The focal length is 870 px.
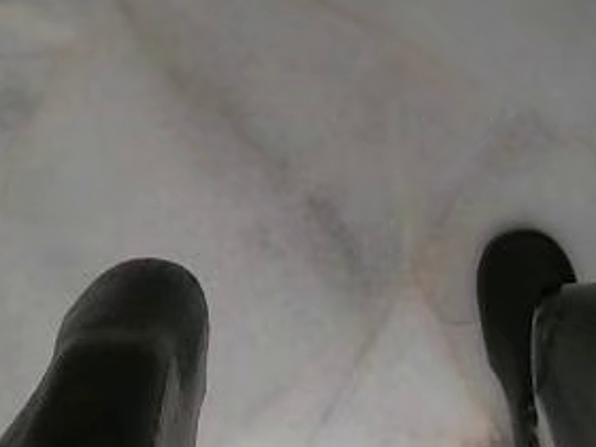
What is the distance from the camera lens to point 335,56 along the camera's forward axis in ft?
2.108

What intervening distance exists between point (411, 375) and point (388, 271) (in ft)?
0.267

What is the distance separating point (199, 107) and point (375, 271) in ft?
0.598

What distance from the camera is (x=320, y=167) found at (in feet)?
2.137

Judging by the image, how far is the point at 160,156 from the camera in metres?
0.666

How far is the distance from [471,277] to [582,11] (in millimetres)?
208

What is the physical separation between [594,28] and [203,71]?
0.287m

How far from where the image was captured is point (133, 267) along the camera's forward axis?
100mm

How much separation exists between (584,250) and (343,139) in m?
0.194

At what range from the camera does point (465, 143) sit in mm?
638

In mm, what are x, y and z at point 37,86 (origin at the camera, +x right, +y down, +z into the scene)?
(-203, -107, 673)

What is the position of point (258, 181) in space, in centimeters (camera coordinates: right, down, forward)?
(-3.0, -3.2, 65.8)

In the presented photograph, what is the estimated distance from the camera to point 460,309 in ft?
2.132

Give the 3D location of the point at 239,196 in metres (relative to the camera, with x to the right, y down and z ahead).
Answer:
(-0.045, -0.021, 0.661)

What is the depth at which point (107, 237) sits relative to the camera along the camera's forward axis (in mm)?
677

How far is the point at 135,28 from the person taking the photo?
2.163 feet

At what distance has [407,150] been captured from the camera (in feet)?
2.109

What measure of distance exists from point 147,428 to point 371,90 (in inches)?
23.15
